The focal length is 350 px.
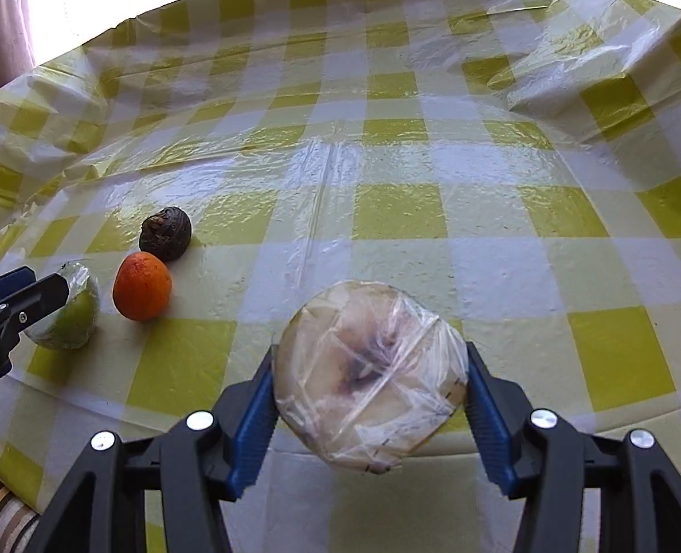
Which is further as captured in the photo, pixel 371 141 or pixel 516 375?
pixel 371 141

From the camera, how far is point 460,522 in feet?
0.34

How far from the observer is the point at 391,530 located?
0.347 ft

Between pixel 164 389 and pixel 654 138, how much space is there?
0.39 m

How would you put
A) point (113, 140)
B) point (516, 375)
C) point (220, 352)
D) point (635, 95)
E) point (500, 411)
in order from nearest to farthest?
point (500, 411)
point (516, 375)
point (220, 352)
point (635, 95)
point (113, 140)

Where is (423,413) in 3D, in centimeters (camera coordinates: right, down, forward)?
(2.2, 3.7, 8.9)

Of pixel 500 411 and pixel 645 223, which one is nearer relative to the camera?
pixel 500 411

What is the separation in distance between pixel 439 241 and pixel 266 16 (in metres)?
0.47

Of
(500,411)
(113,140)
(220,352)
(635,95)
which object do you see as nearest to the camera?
(500,411)

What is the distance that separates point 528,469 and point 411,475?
0.233 ft

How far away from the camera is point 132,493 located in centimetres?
6.0

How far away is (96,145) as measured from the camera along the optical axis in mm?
409

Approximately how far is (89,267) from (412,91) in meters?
0.36

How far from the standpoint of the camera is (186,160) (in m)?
0.31

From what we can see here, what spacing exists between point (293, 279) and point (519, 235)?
0.14 meters

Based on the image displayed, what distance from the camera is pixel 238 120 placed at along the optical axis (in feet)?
1.17

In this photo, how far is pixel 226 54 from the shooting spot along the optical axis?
429 millimetres

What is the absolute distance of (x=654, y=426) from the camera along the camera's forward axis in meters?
0.10

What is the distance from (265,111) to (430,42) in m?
0.23

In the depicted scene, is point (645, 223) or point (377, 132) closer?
point (645, 223)

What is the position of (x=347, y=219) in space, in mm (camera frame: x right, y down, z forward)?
(4, -36, 219)

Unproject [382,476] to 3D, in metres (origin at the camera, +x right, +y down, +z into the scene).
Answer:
(0.015, 0.078, 0.121)

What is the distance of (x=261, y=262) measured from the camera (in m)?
0.20
